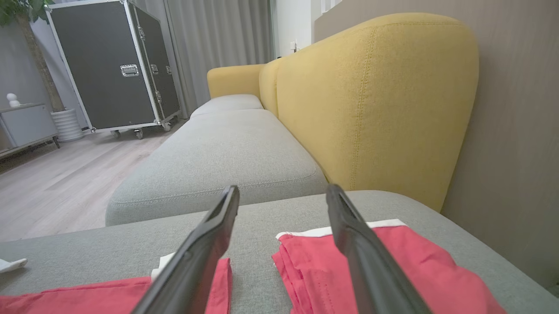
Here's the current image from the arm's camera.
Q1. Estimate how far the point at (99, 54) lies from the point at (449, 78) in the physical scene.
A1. Approximately 2732 mm.

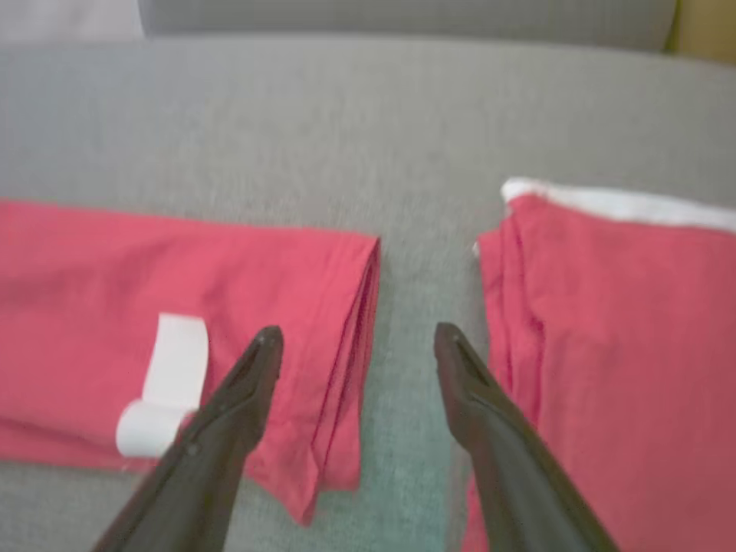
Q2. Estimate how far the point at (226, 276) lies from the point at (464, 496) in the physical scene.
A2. Approximately 139 mm.

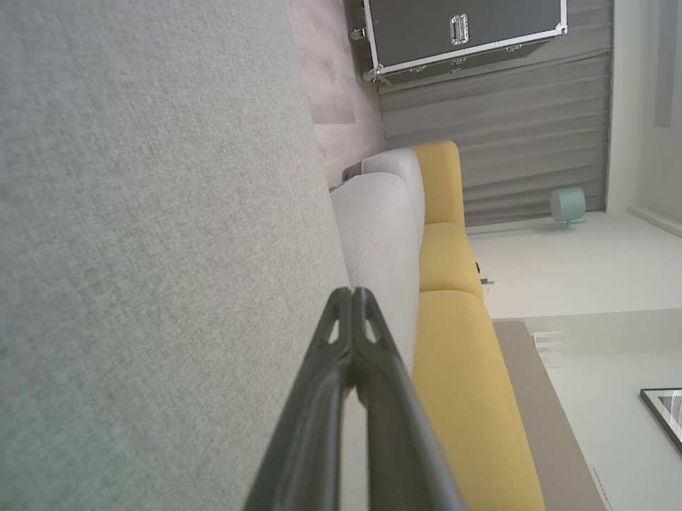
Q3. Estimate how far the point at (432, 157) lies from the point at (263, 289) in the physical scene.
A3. Approximately 2750 mm.

